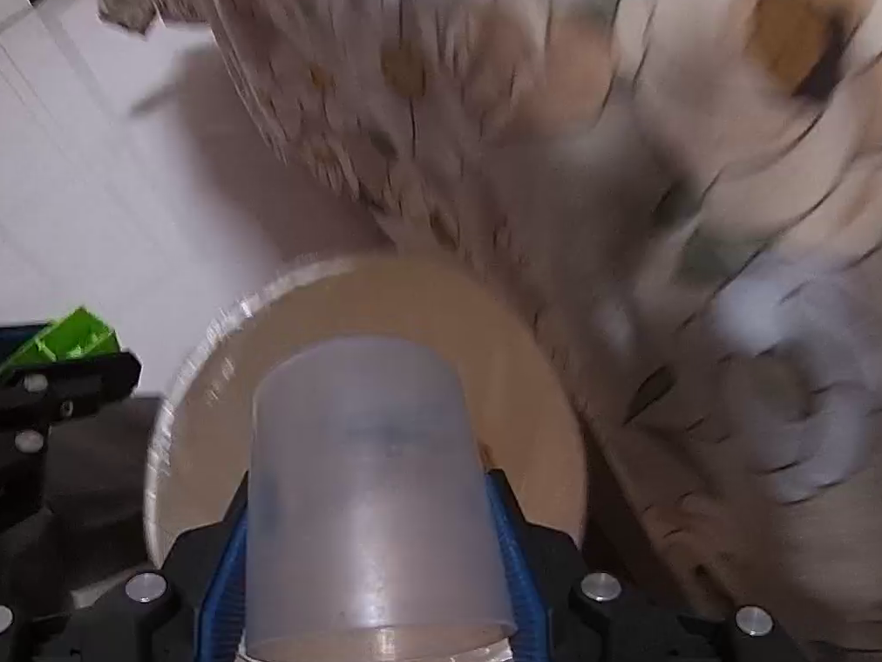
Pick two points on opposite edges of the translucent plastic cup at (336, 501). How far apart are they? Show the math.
Actual size ≈ 4.3 cm
Endpoints: (249, 501), (487, 501)
Size in pixels = 487 − 249 = 238 px
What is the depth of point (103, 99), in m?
0.98
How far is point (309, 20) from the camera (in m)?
0.18
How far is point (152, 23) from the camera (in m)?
0.79
